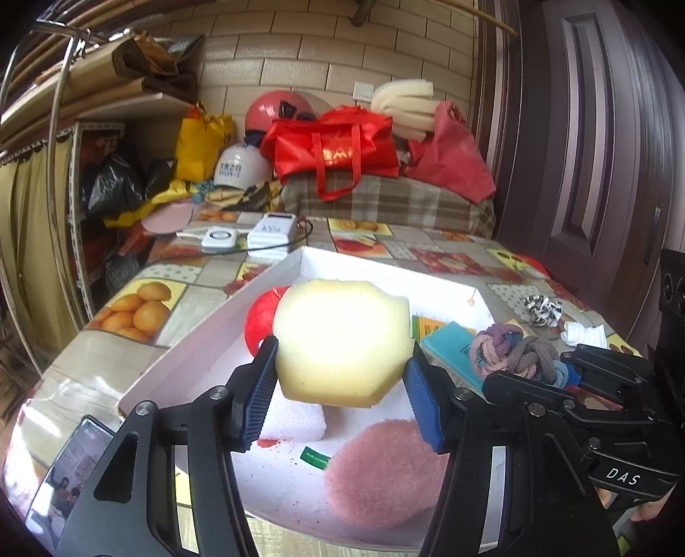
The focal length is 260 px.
depth reading for the pale yellow hexagonal sponge at 343,339 (cm): 10.6
nearest pick (pixel 132,144, the white tray at 206,343): white tray at 206,343
pixel 287,125 camera depth (cm): 67.7
